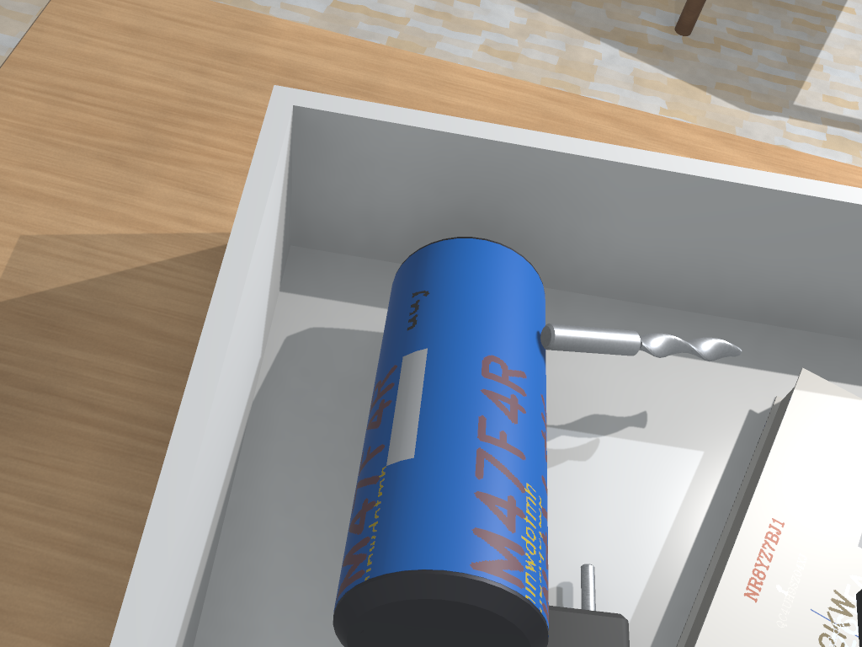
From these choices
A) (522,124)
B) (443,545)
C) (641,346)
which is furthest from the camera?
(522,124)

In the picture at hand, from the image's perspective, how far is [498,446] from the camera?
23.9 cm

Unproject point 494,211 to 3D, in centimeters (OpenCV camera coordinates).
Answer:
(2.2, -4.0, 32.5)

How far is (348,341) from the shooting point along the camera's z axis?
0.332 metres

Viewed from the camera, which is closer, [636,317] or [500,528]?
[500,528]

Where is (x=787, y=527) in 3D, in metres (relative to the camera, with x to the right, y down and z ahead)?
(0.113, 0.065, 0.291)

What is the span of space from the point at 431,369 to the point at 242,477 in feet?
0.271

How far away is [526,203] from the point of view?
0.320 m

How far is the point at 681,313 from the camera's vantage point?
36.0cm

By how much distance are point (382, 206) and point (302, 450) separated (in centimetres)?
9.1

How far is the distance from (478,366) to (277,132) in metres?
0.098

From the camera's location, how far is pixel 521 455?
0.242 m

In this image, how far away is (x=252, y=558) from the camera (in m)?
0.284

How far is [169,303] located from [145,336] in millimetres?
16

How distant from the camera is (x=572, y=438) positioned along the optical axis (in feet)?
1.059

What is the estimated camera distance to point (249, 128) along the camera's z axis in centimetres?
38.7

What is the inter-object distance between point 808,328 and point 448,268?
16.2 centimetres

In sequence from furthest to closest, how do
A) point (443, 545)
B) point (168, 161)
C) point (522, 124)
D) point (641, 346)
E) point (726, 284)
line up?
point (522, 124) > point (168, 161) > point (726, 284) > point (641, 346) > point (443, 545)

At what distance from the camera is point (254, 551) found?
0.285 meters

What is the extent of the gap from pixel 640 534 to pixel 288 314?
14.5 cm

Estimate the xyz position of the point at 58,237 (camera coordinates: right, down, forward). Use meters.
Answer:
(-0.139, -0.032, 0.344)

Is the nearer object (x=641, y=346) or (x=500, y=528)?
(x=500, y=528)
